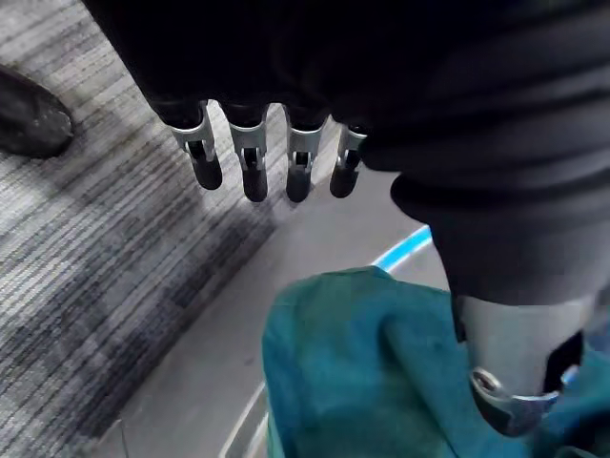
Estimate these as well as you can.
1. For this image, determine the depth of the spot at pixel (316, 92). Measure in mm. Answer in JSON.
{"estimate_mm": 70}
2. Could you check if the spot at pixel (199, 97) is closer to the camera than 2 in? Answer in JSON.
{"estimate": false}
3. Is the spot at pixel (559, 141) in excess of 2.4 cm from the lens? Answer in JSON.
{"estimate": true}
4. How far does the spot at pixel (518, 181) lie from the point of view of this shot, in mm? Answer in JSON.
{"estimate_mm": 52}
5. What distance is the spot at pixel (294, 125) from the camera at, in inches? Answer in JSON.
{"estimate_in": 5.8}
